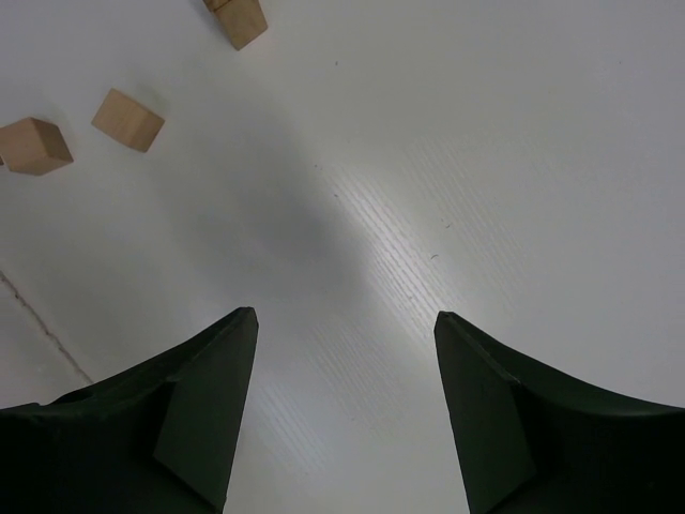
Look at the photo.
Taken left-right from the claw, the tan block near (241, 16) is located 67 millimeters to the left.
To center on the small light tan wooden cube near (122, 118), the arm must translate left.
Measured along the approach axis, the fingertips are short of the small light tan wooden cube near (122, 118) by 186 millimeters.
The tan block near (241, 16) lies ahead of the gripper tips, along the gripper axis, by 224 millimeters.
